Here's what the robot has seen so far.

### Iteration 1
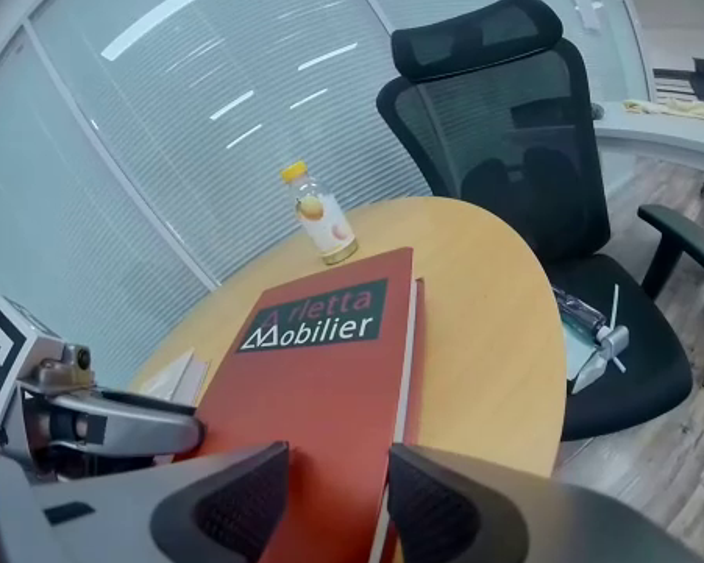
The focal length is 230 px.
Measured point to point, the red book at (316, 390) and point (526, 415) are 122 millimetres apart.
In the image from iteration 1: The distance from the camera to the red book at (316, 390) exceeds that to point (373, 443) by 24 millimetres.

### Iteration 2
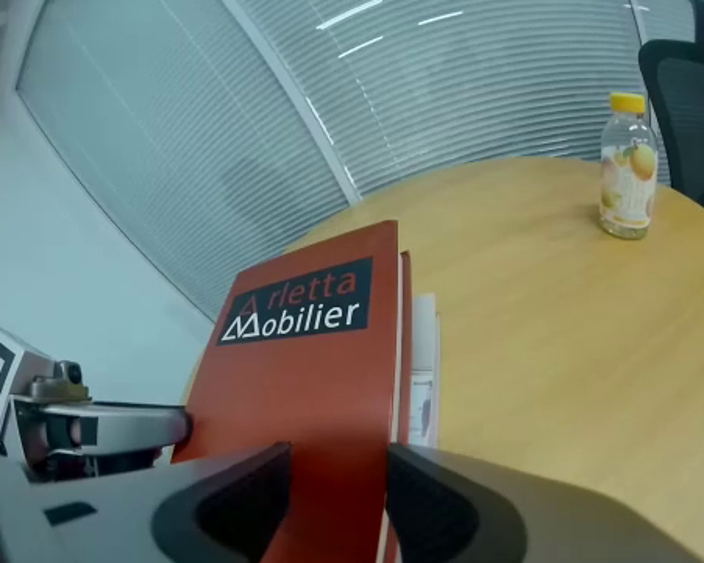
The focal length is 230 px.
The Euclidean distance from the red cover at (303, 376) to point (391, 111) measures 765 millimetres.
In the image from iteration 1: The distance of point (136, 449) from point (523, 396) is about 248 millimetres.
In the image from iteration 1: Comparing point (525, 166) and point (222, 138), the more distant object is point (222, 138).
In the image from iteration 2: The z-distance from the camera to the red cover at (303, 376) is 112 millimetres.
